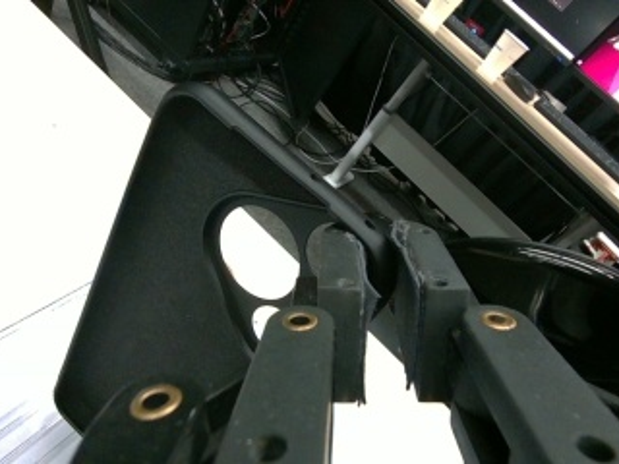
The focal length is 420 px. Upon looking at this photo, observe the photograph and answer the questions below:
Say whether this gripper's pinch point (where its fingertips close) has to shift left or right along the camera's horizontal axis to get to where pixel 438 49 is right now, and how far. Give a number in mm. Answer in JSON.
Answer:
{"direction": "right", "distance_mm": 239}

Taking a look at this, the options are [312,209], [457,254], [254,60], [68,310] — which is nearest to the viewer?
[312,209]

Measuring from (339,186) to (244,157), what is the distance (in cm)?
161.8

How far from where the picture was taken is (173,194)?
0.123m

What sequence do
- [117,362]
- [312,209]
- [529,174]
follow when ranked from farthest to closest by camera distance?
[529,174] > [117,362] > [312,209]

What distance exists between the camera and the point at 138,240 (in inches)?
5.24

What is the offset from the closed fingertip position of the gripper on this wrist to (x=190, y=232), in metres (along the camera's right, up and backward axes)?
(-0.052, 0.006, -0.015)

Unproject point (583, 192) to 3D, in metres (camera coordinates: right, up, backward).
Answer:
(0.542, 0.079, -0.789)

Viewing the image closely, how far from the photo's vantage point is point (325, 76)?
157.9cm

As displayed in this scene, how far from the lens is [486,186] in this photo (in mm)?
1631

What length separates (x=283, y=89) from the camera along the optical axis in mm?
1914

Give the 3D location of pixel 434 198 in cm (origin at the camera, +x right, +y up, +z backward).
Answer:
(46.6, 12.6, -153.3)

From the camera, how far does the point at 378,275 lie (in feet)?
0.325

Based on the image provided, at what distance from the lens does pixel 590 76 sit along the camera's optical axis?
1141 mm

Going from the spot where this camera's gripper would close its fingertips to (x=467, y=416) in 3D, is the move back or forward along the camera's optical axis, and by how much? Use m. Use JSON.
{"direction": "back", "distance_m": 0.042}

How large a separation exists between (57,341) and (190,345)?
0.115m

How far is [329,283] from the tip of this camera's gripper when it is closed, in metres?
0.037

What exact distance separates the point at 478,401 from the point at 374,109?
174.0cm

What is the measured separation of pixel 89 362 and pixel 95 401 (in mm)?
20

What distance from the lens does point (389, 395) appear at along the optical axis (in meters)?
0.329

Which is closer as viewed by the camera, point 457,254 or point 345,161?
point 457,254

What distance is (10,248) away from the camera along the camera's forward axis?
9.44 inches

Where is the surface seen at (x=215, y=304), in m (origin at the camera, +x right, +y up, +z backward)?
(-0.029, -0.023, -0.136)

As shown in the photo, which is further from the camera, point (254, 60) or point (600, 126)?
point (254, 60)

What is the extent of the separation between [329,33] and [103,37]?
798 mm

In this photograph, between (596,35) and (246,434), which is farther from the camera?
(596,35)

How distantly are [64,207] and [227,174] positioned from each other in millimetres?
204
